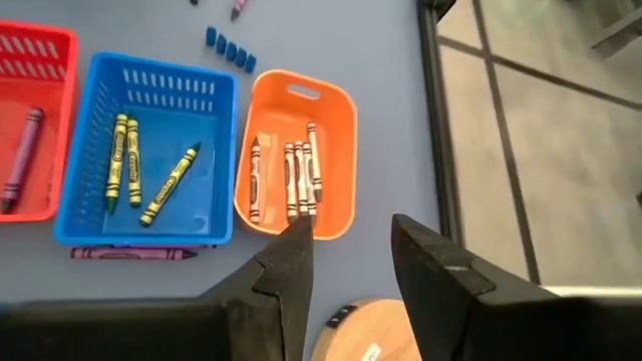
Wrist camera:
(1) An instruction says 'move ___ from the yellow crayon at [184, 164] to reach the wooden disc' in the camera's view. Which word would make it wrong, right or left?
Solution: left
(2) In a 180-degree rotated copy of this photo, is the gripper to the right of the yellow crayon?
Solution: no
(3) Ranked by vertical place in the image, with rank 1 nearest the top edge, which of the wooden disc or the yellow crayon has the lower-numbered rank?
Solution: the yellow crayon
